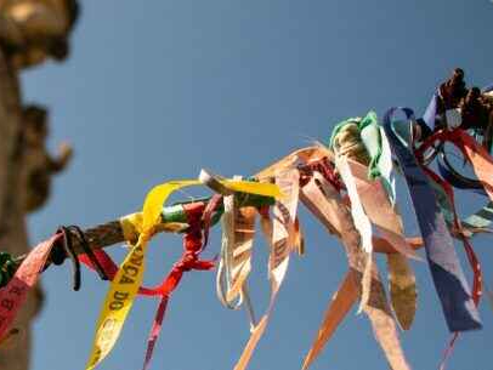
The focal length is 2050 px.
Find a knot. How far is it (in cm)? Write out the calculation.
Position in the image: (72, 252)
Endpoints: (58, 228), (102, 279)
Size in pixels = sqrt((102 - 58)^2 + (279 - 228)^2) = 67 px
Real size: about 3.1 cm
Distance from the camera = focal length * real size / size in pixels = 2050 * 3.1 / 67 = 94.9 cm
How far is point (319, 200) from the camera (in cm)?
92.7
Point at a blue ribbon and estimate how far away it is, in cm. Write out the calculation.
Position in the image: (435, 232)
Endpoints: (394, 108), (466, 329)
Size in pixels = sqrt((466 - 394)^2 + (329 - 108)^2) = 232 px
Real size: about 9.9 cm
Distance from the camera = focal length * real size / size in pixels = 2050 * 9.9 / 232 = 87.5 cm
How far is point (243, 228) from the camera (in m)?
0.956
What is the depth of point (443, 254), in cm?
86.8
